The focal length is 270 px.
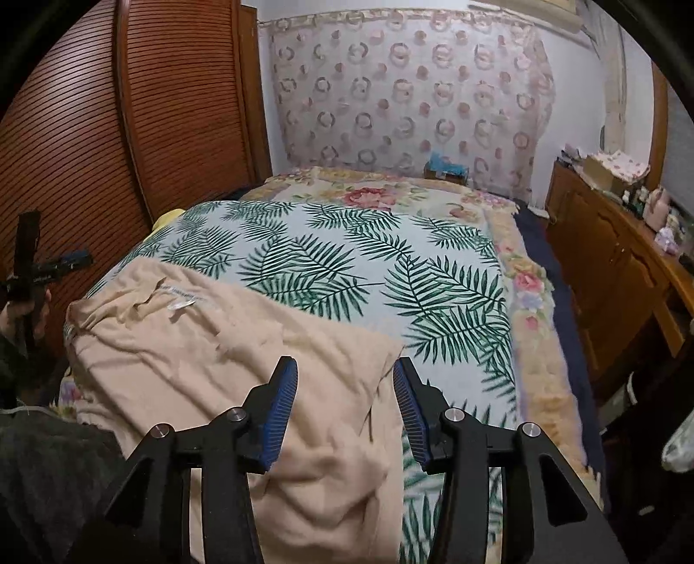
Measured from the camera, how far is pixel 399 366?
115 mm

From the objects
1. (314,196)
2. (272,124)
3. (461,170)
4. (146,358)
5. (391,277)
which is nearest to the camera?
(146,358)

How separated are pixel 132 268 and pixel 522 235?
135.2 cm

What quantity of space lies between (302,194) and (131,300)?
1.120 m

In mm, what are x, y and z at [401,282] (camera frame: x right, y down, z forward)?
(73, -22, 343)

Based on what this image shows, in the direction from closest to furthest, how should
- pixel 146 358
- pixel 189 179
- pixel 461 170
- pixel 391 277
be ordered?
pixel 146 358 → pixel 391 277 → pixel 189 179 → pixel 461 170

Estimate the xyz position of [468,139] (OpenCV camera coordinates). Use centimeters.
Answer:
(92.6, -120.0, 163.4)

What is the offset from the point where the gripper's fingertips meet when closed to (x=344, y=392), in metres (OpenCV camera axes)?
(-0.001, 0.040, 0.089)

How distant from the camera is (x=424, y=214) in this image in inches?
44.23

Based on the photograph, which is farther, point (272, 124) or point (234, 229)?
point (272, 124)

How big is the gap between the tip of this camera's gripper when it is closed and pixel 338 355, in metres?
0.115

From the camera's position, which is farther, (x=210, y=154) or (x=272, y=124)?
(x=272, y=124)

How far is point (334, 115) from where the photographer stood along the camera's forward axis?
186.2cm

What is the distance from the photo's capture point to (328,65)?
1556mm

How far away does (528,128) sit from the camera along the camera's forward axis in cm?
135.2

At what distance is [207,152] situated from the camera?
1040mm

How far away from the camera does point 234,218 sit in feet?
1.717

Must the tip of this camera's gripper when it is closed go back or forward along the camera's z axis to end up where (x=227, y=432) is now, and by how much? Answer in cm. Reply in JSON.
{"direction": "back", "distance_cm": 6.0}

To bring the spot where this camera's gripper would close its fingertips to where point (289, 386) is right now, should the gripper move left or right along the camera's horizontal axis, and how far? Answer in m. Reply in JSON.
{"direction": "left", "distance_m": 0.024}

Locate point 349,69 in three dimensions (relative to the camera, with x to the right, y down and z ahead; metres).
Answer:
(0.040, -1.768, 1.543)

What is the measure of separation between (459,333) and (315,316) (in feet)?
0.514

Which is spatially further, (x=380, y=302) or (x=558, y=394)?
(x=558, y=394)

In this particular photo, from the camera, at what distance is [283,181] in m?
1.389

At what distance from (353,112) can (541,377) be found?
213.7cm

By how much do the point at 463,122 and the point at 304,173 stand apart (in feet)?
4.115

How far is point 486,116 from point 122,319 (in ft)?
7.347

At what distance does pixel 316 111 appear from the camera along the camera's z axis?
6.133 ft
